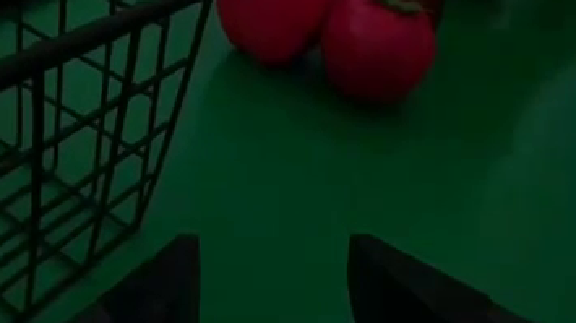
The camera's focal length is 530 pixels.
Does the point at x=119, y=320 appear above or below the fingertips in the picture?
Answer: below
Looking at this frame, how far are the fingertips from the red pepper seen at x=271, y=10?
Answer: 229 millimetres
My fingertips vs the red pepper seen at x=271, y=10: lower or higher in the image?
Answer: lower
